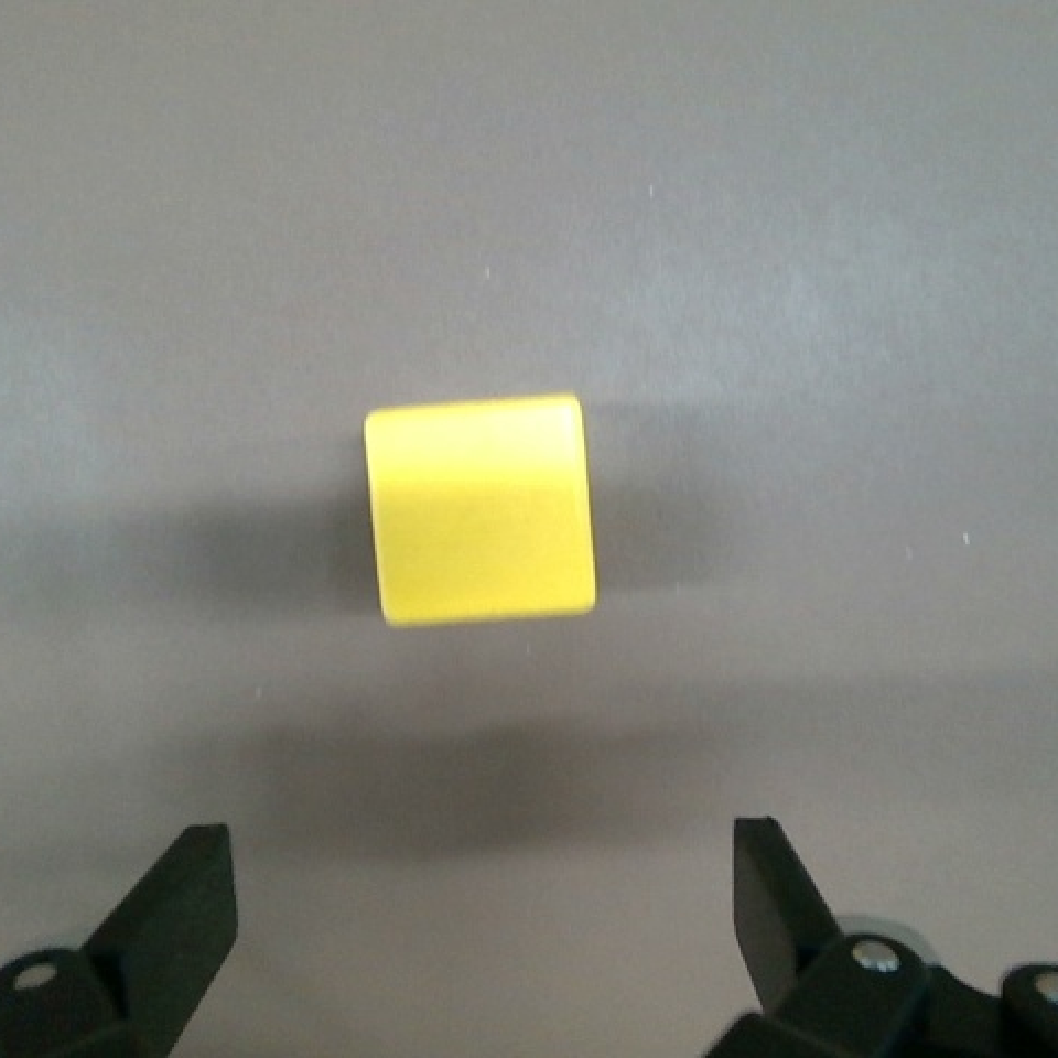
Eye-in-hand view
Say the depth of the yellow block @ <479, 483>.
Answer:
195 mm
Measured side to side, is the yellow block @ <479, 483> larger than 120 mm? True or false?
Answer:
False
